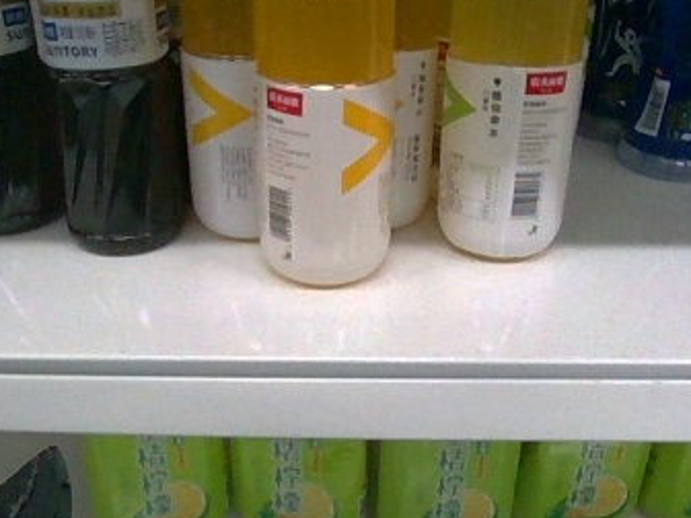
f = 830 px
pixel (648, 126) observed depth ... 53 centimeters
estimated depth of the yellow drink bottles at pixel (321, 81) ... 35 centimeters
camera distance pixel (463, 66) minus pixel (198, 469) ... -17 centimeters
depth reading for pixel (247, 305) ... 39 centimeters
